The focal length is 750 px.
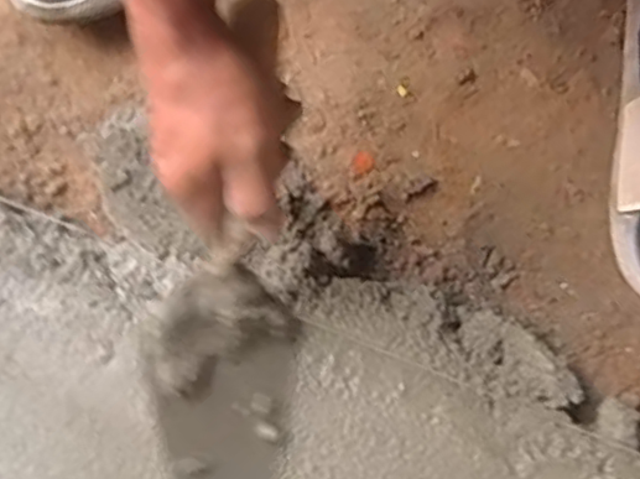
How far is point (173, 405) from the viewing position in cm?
41.5

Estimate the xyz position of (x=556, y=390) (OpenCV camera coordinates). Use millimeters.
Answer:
(142, 91, 446)

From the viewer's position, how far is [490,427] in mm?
442

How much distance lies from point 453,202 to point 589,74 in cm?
14.0

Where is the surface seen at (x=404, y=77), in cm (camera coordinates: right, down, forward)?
(6.0, -11.5, 54.0)

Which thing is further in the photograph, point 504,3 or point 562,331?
point 504,3

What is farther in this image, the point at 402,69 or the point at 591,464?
the point at 402,69

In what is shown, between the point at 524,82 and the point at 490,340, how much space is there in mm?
195

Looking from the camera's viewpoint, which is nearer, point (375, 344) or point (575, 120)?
point (375, 344)

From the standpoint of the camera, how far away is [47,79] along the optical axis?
556 millimetres

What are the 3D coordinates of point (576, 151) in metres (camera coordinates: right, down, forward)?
(0.179, -0.061, 0.523)

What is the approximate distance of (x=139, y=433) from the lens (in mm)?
441

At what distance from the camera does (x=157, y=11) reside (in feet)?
1.110

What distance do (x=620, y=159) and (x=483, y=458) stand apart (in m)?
0.217

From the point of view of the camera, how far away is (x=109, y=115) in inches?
20.98

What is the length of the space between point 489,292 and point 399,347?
7.9 cm

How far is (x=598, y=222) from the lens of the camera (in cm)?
50.5

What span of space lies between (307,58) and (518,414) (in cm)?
28.3

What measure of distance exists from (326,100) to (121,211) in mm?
159

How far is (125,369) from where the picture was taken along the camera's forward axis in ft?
1.485

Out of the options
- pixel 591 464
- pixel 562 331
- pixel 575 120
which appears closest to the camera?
pixel 591 464

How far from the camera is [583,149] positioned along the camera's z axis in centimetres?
52.4

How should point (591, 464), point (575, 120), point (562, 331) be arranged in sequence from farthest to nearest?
1. point (575, 120)
2. point (562, 331)
3. point (591, 464)
